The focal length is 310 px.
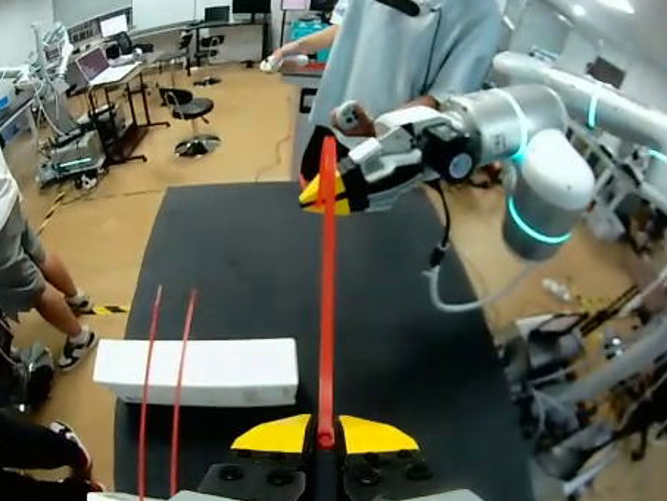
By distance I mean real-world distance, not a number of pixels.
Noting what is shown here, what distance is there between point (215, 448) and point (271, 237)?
1.368 feet

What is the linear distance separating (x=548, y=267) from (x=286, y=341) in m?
2.302

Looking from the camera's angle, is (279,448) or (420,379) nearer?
(279,448)

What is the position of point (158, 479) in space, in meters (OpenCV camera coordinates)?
(-0.255, 0.321, 0.304)

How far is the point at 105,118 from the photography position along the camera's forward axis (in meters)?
1.756

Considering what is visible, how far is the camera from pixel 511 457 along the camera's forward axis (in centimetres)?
38.8

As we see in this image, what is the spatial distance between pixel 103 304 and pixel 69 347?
0.310 metres

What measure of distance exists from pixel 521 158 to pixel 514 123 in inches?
1.92

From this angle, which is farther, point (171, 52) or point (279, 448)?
point (171, 52)

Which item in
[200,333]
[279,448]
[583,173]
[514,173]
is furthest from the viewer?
[200,333]

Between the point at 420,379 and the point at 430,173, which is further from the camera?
the point at 420,379

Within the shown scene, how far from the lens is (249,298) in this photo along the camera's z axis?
534mm

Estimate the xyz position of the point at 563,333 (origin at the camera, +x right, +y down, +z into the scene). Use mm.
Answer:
(911, 301, 956)

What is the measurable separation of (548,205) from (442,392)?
0.343 metres

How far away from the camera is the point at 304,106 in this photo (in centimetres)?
156.5

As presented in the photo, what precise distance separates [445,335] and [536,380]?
83.9 cm

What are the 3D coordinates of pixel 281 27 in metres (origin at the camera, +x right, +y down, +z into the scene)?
(-0.678, -3.084, 3.433)

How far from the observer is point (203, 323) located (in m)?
0.487

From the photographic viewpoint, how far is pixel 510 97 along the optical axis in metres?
0.329

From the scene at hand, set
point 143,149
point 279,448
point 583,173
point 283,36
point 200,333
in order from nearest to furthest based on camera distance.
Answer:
point 279,448 < point 583,173 < point 200,333 < point 143,149 < point 283,36

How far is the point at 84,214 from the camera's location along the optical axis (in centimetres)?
162.7

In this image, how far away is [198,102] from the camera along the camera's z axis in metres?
1.946

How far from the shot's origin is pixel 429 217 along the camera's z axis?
758 millimetres
